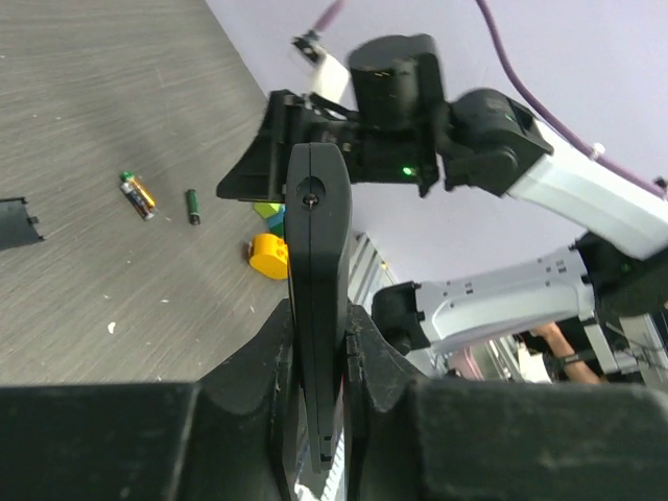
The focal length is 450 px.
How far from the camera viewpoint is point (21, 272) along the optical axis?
337mm

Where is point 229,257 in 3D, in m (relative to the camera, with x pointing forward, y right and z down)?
(0.543, -0.127, 0.008)

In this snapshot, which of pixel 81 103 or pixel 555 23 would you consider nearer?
pixel 81 103

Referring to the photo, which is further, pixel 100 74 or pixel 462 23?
pixel 462 23

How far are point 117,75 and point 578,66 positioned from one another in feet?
2.107

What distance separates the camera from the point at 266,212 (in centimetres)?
62.9

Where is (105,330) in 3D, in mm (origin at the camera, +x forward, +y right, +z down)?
(376, -193, 68)

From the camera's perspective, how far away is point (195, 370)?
43.8 centimetres

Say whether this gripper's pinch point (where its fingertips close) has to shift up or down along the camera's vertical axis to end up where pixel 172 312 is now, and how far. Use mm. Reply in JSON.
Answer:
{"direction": "down", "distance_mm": 43}

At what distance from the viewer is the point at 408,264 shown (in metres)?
0.909

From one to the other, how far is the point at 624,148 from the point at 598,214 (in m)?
0.386

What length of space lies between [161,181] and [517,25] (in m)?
0.561

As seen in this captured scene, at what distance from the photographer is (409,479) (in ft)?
0.113

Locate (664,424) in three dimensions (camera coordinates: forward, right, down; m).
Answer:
(0.033, 0.024, 0.013)

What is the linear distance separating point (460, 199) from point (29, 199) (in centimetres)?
66.3

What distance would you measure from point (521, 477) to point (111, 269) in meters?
0.430

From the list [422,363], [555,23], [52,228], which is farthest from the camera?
[422,363]

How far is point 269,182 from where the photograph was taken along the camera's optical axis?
0.419 m

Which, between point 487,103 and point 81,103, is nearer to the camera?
point 487,103

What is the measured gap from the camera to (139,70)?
53.7 centimetres

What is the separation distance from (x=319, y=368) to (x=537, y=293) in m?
0.473

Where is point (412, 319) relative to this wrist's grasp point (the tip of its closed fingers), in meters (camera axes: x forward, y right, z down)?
(0.407, 0.102, 0.067)

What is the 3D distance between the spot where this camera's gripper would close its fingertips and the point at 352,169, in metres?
0.270

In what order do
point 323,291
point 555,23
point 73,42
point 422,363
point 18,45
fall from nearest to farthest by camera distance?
point 323,291 < point 18,45 < point 73,42 < point 555,23 < point 422,363

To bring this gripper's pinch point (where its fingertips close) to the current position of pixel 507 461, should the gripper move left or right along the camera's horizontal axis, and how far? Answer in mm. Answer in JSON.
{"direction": "right", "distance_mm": 17}

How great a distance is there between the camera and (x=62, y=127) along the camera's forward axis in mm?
416

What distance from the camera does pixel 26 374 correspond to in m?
0.313
